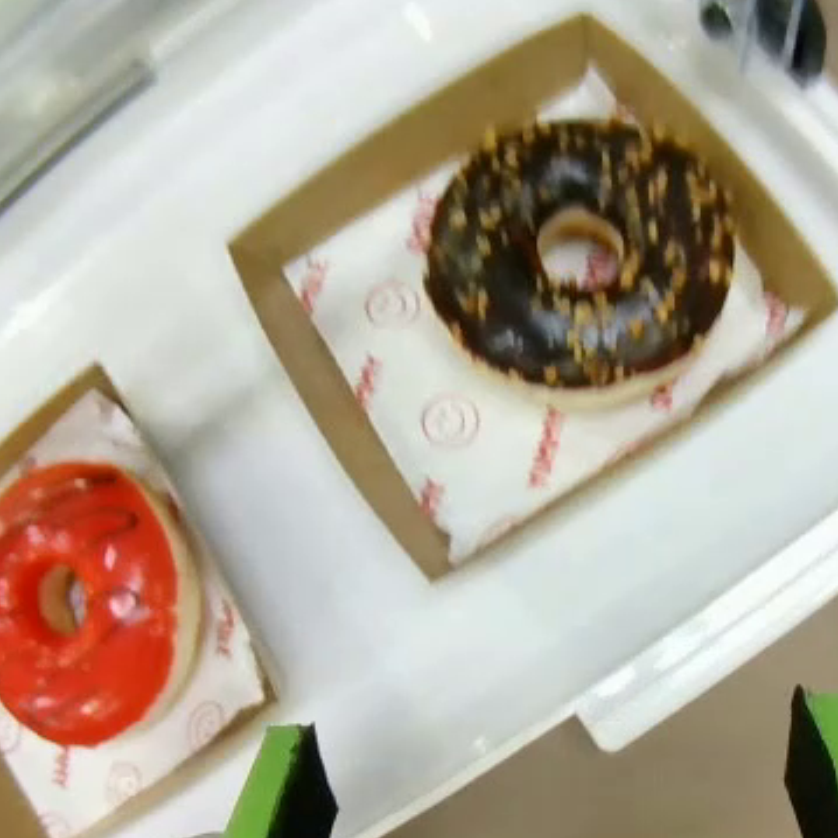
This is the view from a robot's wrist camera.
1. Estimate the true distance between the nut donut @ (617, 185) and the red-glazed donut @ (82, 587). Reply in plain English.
I'd say 206 millimetres.
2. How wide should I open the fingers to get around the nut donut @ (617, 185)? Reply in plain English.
Maybe 88 millimetres.
